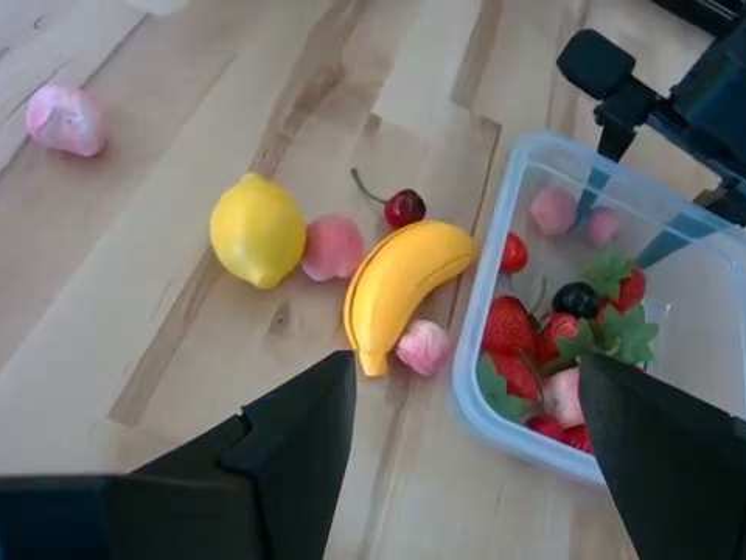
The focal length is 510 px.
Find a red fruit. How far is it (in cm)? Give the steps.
Location: (507, 339)
Endpoints: (508, 352), (512, 296)
Apparent size = √((512 - 508)² + (352 - 296)²) = 56 px
True size ≈ 2.9 cm
Distance = focal length · true size / apparent size = 510 · 2.9 / 56 = 26.4 cm
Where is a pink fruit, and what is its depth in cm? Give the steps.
Location: (334, 241)
Endpoints: (332, 215), (332, 277)
Apparent size = 277 - 215 = 62 px
True size ≈ 3.2 cm
Distance = focal length · true size / apparent size = 510 · 3.2 / 62 = 26.3 cm
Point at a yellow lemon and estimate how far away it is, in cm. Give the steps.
Location: (255, 223)
Endpoints: (221, 196), (294, 268)
Apparent size = √((294 - 221)² + (268 - 196)²) = 103 px
True size ≈ 4.6 cm
Distance = focal length · true size / apparent size = 510 · 4.6 / 103 = 22.8 cm
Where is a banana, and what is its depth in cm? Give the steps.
Location: (428, 251)
Endpoints: (363, 261), (418, 304)
Apparent size = √((418 - 363)² + (304 - 261)²) = 70 px
True size ≈ 3.5 cm
Distance = focal length · true size / apparent size = 510 · 3.5 / 70 = 25.5 cm
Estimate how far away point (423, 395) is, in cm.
25.6
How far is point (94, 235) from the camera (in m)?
0.235
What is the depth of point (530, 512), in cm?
24.8
